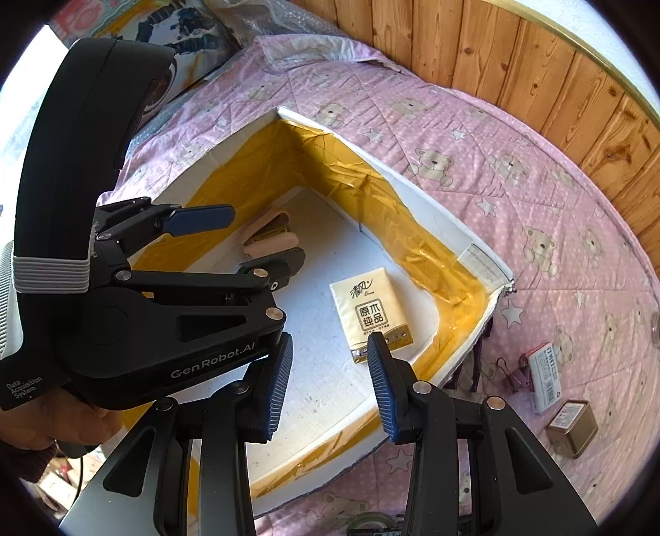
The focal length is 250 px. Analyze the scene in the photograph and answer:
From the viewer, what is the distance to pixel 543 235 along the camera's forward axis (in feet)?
0.762

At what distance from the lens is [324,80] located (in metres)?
0.373

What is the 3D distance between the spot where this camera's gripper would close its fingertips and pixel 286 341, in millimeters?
29

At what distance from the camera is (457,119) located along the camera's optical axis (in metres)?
0.309

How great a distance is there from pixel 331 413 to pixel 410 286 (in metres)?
0.142

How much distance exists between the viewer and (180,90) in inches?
17.04

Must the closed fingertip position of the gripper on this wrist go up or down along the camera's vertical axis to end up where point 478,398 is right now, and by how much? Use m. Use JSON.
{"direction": "down", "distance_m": 0.084}

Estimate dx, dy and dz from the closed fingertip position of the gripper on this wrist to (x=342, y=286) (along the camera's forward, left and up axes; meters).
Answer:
(0.093, -0.012, 0.025)

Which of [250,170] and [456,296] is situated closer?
[456,296]

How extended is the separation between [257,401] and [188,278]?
0.180 feet

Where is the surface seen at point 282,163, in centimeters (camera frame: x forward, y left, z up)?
(23.9, 4.5, 11.1)

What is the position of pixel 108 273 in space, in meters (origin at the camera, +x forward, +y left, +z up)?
(0.072, 0.085, 0.000)

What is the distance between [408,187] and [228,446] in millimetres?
150

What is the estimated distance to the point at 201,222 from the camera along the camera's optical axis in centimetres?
15.8

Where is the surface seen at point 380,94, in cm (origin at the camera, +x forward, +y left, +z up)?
(34.5, -9.1, 30.2)

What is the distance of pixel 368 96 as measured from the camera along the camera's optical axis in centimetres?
34.5

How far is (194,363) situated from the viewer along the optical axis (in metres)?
0.070

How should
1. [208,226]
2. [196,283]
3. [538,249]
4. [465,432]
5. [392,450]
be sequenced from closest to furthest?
[465,432]
[196,283]
[208,226]
[392,450]
[538,249]

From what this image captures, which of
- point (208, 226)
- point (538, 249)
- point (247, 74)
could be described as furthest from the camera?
point (247, 74)

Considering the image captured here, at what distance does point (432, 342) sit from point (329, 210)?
6.88 inches

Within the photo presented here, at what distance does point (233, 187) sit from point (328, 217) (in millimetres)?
108

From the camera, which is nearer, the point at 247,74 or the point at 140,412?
the point at 140,412

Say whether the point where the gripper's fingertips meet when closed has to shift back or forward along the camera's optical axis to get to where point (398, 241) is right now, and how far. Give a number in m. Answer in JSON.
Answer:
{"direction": "forward", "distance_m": 0.073}

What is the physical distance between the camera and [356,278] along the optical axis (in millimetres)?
223

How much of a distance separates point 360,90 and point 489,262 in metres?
0.392

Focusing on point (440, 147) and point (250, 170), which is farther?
point (440, 147)

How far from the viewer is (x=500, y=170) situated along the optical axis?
27.1 cm
